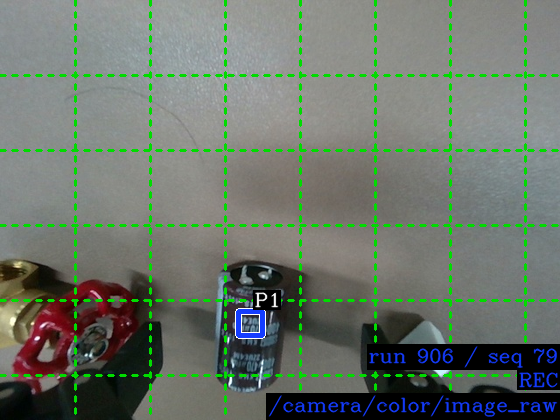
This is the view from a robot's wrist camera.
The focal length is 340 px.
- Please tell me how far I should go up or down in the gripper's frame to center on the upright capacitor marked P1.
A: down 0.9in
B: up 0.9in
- B
